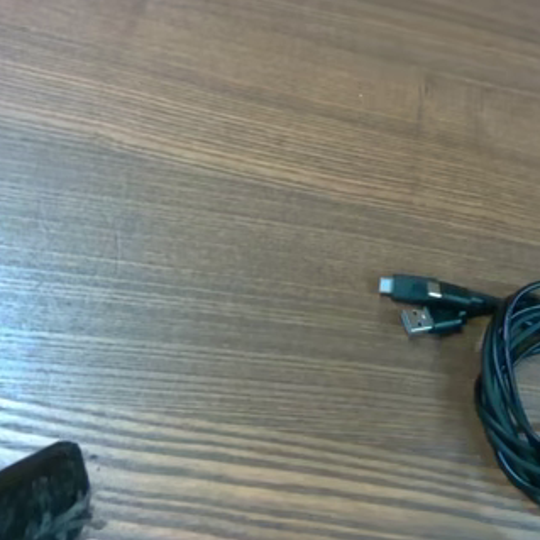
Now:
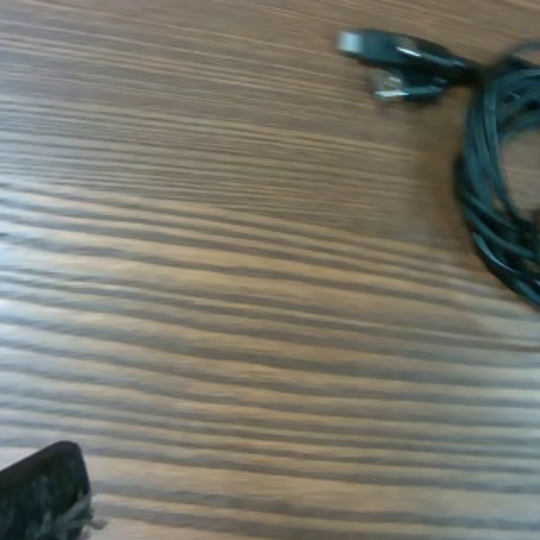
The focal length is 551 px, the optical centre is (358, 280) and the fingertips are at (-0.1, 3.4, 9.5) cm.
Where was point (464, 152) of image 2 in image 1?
[484, 376]
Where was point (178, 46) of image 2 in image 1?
[248, 293]
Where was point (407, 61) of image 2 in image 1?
[432, 300]
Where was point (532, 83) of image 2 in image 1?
out of view
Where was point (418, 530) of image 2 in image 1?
out of view
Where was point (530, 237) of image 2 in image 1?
out of view
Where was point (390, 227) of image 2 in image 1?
[421, 445]
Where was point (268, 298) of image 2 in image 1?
[313, 513]
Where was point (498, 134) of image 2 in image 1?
[513, 361]
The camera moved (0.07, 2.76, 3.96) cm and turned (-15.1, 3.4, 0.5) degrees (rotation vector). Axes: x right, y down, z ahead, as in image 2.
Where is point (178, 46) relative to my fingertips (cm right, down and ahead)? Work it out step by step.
In image 1: (248, 293)
Lens distortion: small
Corrected for the turn = (248, 293) rotated by (15.1, -3.4, -0.5) degrees = (209, 145)
Shift in y = 145 − 46 = 99 px
Pixels from centre = 145 − 280 = -135 px
Depth = (focal length × move down − pixels from centre × move ahead) / shift = (551 × 2.76 − (-135) × 3.96) / 99 = (1520.76 − (-534.6)) / 99 = 2055.36 / 99 = 20.8 cm
Right of the camera = (x − centre x) × depth / focal length = (178 − 358) × 20.8 / 551 = -6.8 cm
Down from the camera = (y − centre y) × depth / focal length = (46 − 280) × 20.8 / 551 = -8.8 cm
Offset = (right, down, depth) − fingertips = (-6.8, -8.8, 20.8) − (-0.1, 3.4, 9.5) = (-6.7, -12.2, 11.3) cm
If I closed now, would that point be between the fingertips? no
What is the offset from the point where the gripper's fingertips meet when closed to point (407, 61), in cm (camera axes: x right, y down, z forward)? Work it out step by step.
In image 1: (432, 300)
Lens distortion: small
Corrected for the turn = (432, 300) rotated by (15.1, -3.4, -0.5) degrees = (400, 152)
Shift in y = 152 − 61 = 91 px
Pixels from centre = 152 − 280 = -128 px
Depth = (focal length × move down − pixels from centre × move ahead) / shift = (551 × 2.76 − (-128) × 3.96) / 91 = (1520.76 − (-506.88)) / 91 = 2027.64 / 91 = 22.3 cm
Right of the camera = (x − centre x) × depth / focal length = (407 − 358) × 22.3 / 551 = 2.0 cm
Down from the camera = (y − centre y) × depth / focal length = (61 − 280) × 22.3 / 551 = -8.9 cm
Offset = (right, down, depth) − fingertips = (2.0, -8.9, 22.3) − (-0.1, 3.4, 9.5) = (2.1, -12.3, 12.8) cm
If I closed now, would that point be between the fingertips? no
